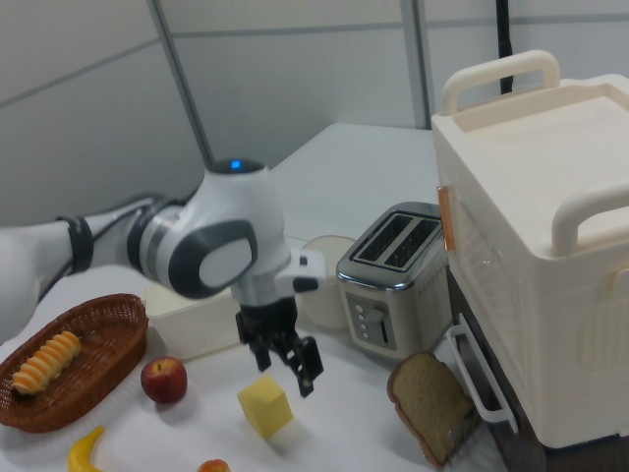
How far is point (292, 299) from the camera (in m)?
0.794
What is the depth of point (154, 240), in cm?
66.4
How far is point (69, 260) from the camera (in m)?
0.663
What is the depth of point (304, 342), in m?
0.786
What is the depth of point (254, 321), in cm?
78.1
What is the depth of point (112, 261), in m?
0.716
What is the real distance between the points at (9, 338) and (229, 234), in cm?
24.0
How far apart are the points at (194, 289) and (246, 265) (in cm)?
6.7
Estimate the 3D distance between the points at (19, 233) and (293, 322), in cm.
36.2
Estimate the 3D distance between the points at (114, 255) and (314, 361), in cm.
29.1
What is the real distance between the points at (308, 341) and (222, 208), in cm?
22.7
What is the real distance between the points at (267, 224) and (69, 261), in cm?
22.6
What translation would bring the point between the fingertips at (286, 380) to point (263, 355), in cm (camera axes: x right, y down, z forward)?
-3.5, -3.3, 1.6
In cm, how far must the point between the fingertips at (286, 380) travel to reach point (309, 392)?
5.7
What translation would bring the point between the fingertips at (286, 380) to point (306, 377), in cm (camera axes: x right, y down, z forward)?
3.0, -2.2, -7.5
